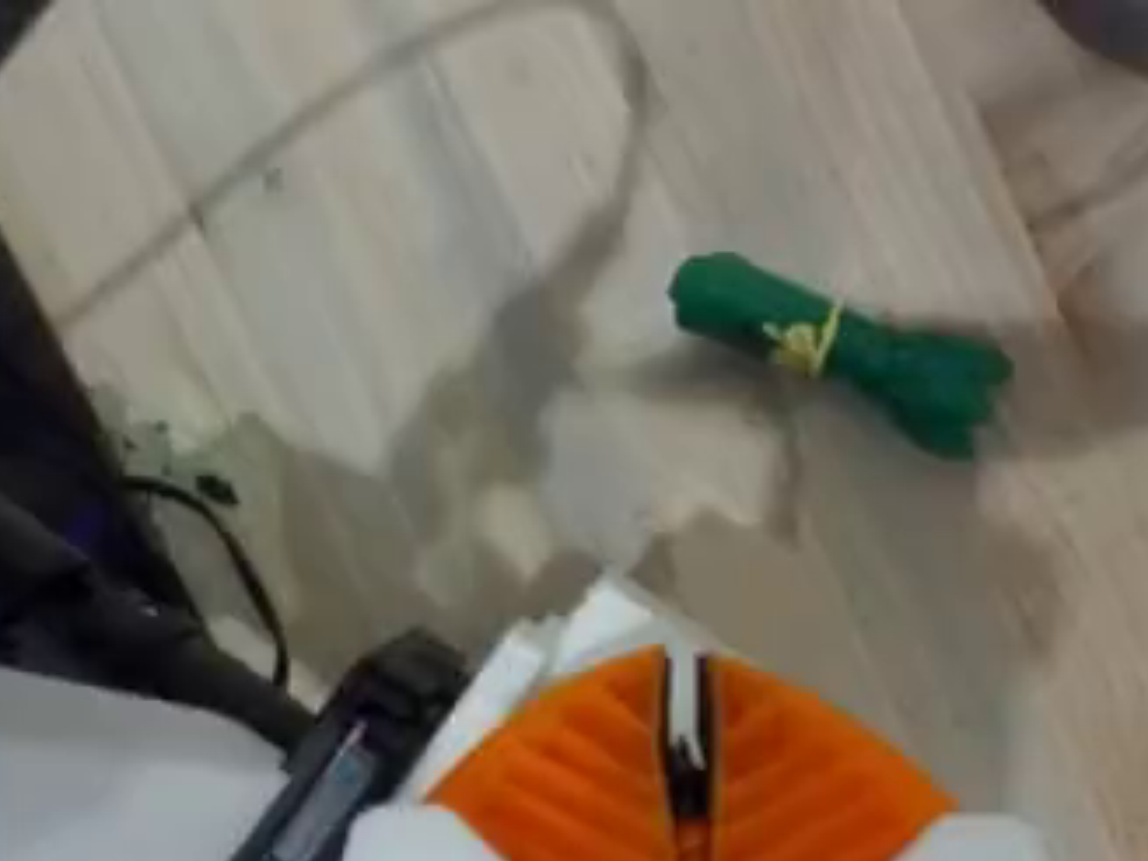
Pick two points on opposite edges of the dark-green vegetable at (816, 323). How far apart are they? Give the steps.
Physical span ≈ 9.8 cm
Edges: (685, 259), (995, 412)
Apparent span = sqrt((995 - 685)^2 + (412 - 259)^2) = 346 px
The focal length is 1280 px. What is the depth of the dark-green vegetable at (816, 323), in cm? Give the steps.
Distance from the camera = focal length * physical span / apparent span = 1280 * 9.8 / 346 = 36.3 cm
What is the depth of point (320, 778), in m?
0.220
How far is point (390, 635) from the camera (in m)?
0.417
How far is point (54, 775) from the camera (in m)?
0.185
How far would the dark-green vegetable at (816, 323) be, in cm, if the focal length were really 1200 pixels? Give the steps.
Distance from the camera = focal length * physical span / apparent span = 1200 * 9.8 / 346 = 34.0 cm
